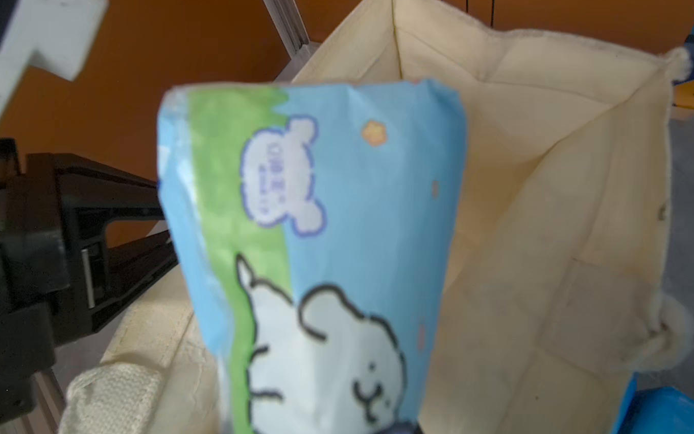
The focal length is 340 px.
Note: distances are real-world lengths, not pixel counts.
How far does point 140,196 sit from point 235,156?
0.128 meters

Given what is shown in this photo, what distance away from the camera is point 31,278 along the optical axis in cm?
11.0

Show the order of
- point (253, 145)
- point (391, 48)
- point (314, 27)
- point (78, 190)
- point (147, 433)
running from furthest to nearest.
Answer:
point (314, 27) → point (391, 48) → point (147, 433) → point (78, 190) → point (253, 145)

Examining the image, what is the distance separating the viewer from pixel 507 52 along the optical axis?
170 millimetres

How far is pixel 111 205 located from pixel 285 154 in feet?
0.410

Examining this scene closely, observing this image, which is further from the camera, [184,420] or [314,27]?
[314,27]

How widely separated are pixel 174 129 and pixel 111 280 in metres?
0.139

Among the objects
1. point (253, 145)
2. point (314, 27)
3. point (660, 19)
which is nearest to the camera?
point (253, 145)

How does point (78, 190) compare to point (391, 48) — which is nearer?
point (78, 190)

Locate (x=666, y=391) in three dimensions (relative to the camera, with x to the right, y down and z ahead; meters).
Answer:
(0.214, 0.108, 0.257)

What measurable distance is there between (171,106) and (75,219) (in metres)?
0.108

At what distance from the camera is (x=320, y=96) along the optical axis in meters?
0.061

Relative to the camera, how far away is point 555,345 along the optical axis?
5.86 inches

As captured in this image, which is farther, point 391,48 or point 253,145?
point 391,48

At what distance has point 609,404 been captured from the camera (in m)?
0.133

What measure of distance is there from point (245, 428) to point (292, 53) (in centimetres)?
79.9

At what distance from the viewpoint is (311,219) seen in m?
0.060

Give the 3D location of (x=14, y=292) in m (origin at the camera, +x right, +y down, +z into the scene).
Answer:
(-0.110, 0.023, 0.107)

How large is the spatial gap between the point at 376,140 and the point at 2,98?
125 millimetres

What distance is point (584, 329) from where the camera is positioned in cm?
14.4

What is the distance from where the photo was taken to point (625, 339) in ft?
0.439

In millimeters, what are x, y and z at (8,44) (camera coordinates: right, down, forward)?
(-108, -51, 99)

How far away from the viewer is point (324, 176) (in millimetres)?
60
